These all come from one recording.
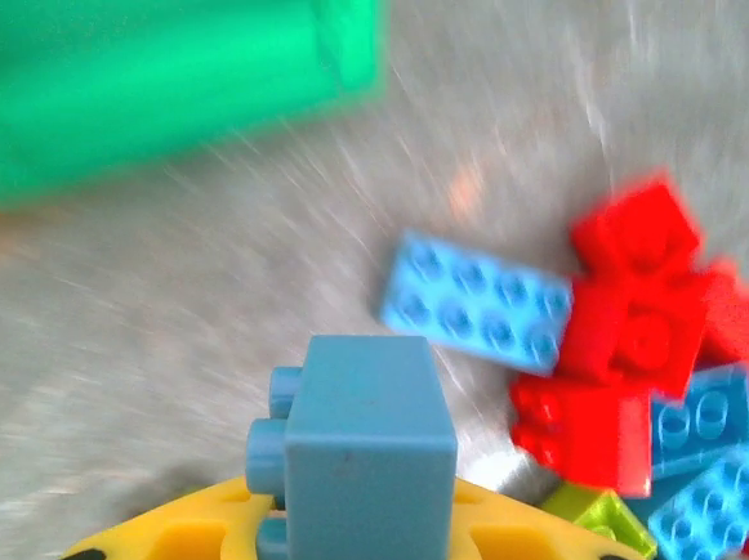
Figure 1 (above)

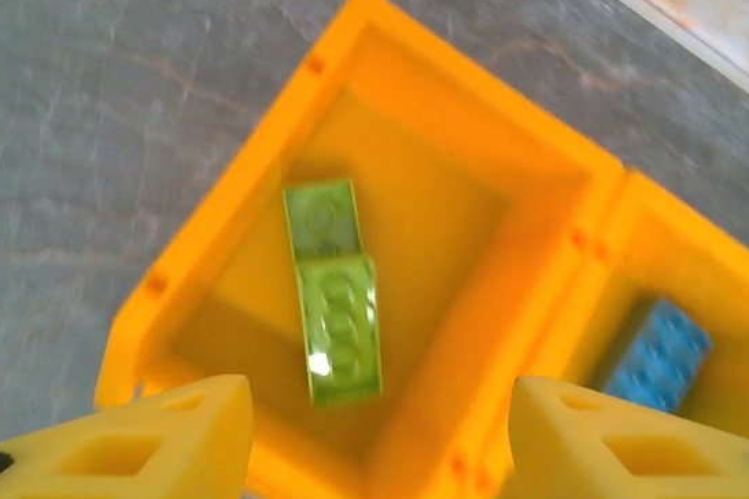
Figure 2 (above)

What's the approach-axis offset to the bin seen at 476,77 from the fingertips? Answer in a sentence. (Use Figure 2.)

The forward distance from the fingertips along the gripper's pointing direction to the bin seen at 476,77 is 12.6 cm.

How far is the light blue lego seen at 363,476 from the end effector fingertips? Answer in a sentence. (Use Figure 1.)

The gap from the gripper tips to the light blue lego seen at 363,476 is around 3.9 cm.

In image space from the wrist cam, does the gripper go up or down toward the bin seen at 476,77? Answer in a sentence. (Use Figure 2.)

To point right at the bin seen at 476,77, the image-frame shift for the gripper is up.

